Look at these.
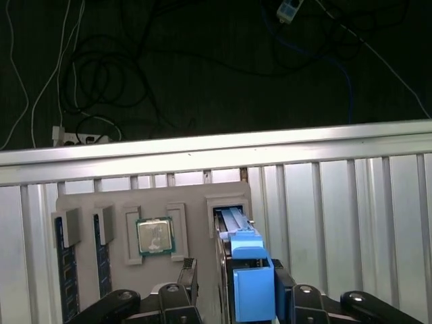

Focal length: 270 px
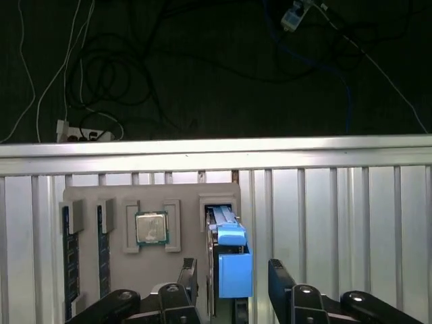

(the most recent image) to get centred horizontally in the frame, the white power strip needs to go right.
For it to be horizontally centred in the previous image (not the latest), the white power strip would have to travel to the right.
